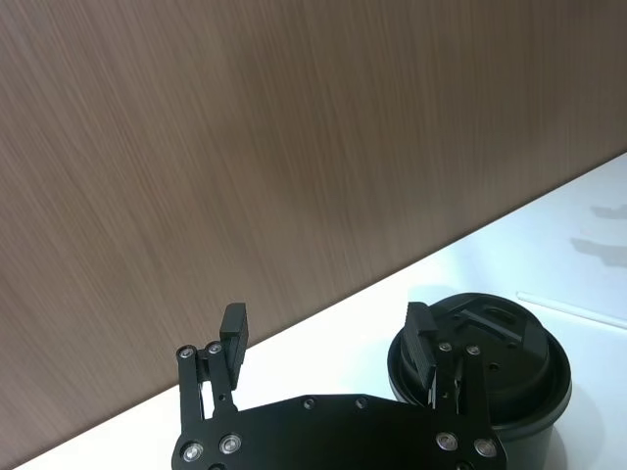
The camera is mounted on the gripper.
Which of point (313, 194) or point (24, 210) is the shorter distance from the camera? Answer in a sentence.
That's point (24, 210).
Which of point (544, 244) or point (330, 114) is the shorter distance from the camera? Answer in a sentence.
That's point (330, 114).
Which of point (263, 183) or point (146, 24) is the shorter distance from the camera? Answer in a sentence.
That's point (146, 24).
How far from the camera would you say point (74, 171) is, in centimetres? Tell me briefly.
Somewhere near 29.9cm.
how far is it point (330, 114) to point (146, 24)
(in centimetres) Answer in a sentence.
It comes to 17.3cm.
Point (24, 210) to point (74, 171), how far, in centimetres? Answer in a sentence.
I'd say 4.7cm.
